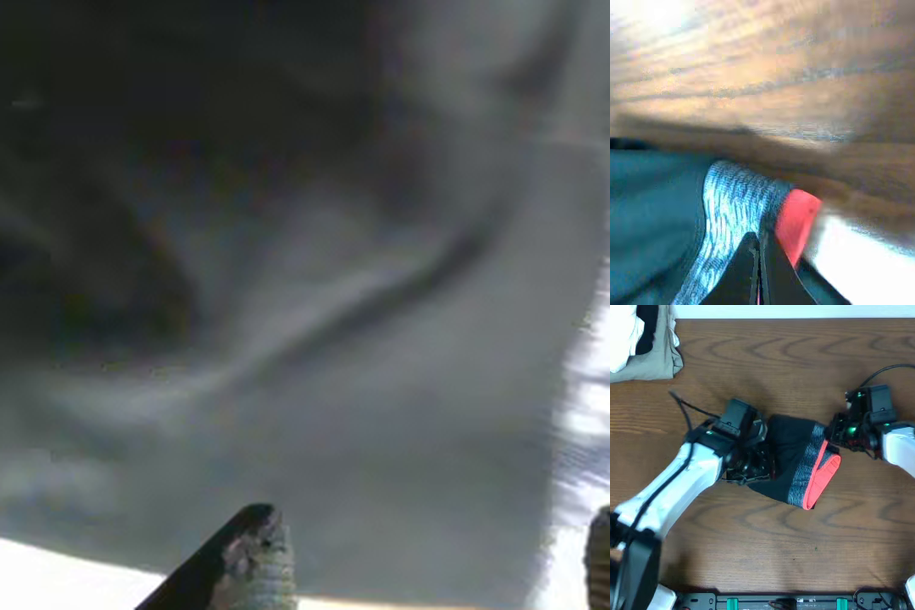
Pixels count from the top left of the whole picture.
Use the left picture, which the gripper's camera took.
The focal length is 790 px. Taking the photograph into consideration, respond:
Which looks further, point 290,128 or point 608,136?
point 608,136

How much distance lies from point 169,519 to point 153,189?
0.229 ft

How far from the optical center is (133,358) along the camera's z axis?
156 mm

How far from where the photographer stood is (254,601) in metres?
0.08

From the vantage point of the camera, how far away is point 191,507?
0.575 ft

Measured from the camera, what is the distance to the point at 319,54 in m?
0.15

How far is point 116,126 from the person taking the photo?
5.68 inches

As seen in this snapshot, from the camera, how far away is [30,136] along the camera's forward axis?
0.456 feet

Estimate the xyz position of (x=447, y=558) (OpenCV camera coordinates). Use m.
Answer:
(0.041, 0.071, 0.220)

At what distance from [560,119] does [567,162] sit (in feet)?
0.04

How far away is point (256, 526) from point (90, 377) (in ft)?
0.24

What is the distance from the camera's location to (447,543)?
0.716 feet

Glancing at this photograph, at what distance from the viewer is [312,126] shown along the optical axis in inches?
6.23

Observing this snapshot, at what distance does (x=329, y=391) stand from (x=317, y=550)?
0.04 meters

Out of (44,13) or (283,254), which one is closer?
(44,13)

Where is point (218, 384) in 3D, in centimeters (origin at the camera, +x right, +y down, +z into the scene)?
(-1.7, 1.6, 16.8)

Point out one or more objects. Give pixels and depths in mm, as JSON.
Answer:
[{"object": "black fabric", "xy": [148, 194], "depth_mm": 150}]

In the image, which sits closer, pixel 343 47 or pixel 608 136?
pixel 343 47
